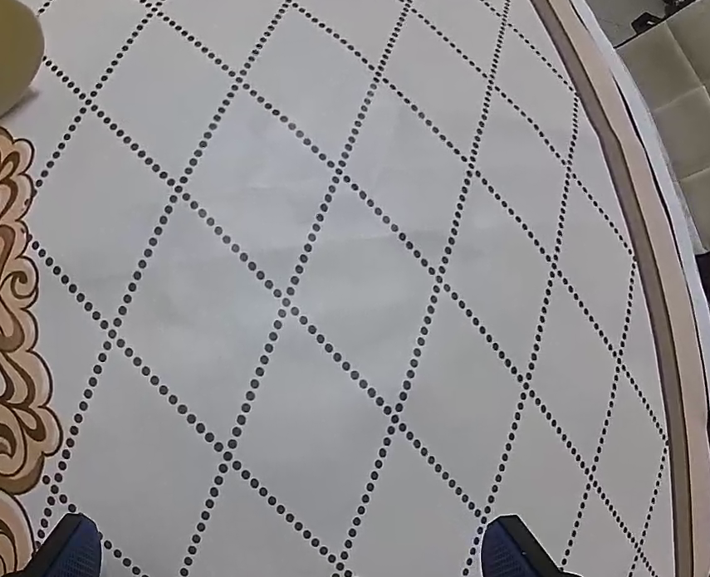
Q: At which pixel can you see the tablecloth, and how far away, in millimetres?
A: (295,232), 208 mm
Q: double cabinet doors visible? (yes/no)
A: No.
